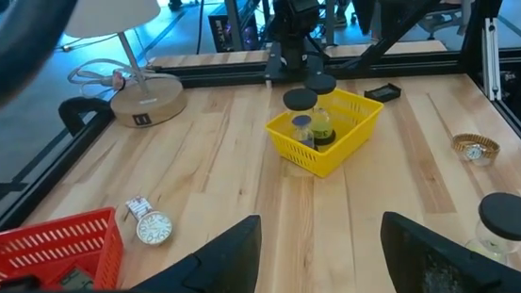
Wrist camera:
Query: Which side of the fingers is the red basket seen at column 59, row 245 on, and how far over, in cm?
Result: left by 28.7 centimeters
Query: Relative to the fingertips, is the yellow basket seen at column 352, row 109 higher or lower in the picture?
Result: higher
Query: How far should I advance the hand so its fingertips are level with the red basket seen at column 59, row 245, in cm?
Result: roughly 20.4 centimeters
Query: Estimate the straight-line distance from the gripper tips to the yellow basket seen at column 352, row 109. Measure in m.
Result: roughly 0.413 meters
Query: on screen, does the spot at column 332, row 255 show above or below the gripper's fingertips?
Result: below
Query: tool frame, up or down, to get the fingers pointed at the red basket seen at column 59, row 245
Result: down
